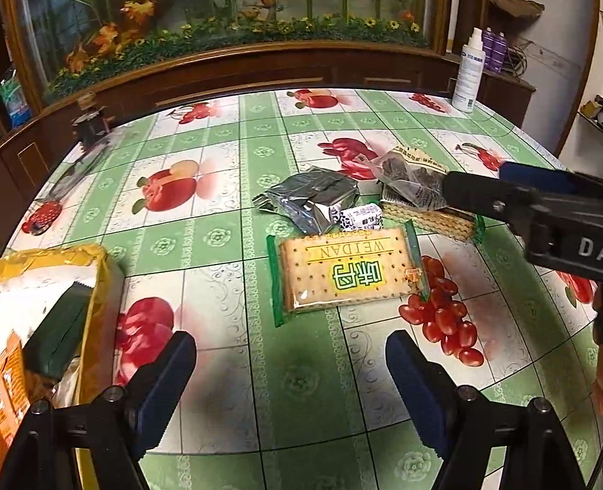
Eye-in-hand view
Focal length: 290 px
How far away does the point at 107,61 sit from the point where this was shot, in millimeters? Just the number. 767
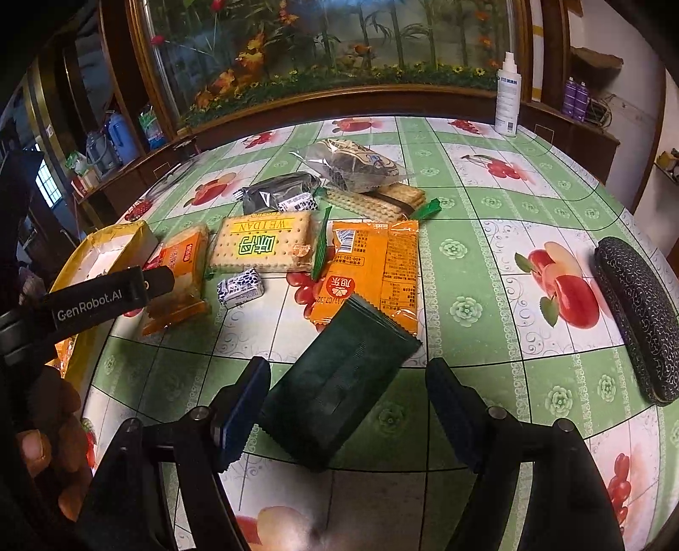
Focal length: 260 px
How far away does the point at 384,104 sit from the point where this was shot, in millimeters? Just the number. 907
